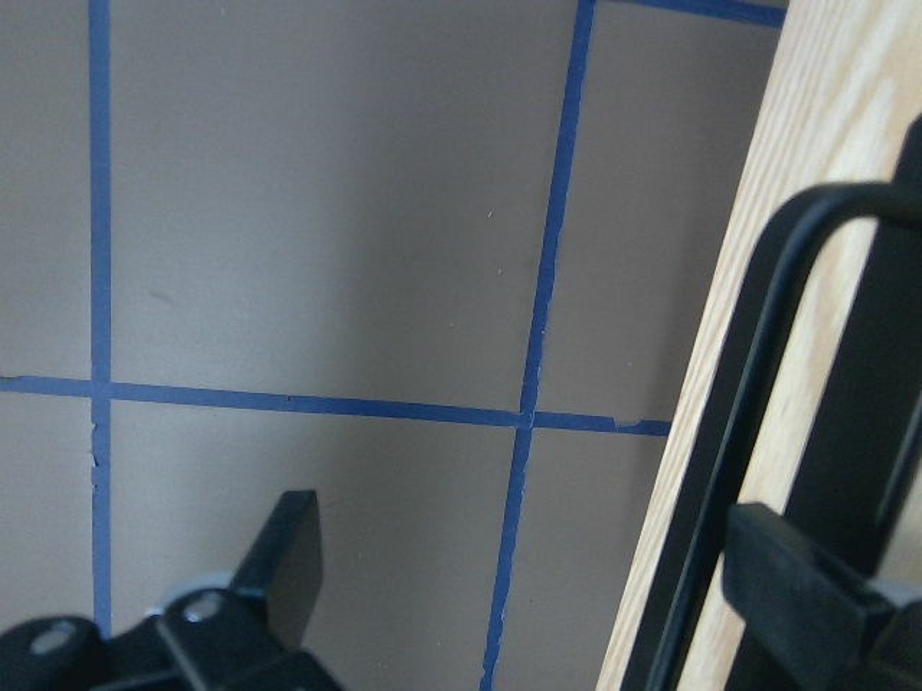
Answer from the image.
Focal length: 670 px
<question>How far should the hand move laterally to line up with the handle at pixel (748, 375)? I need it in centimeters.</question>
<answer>Roughly 4.3 cm to the right.</answer>
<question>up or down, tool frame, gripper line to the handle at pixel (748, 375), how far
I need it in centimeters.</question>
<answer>About 3.7 cm up.</answer>
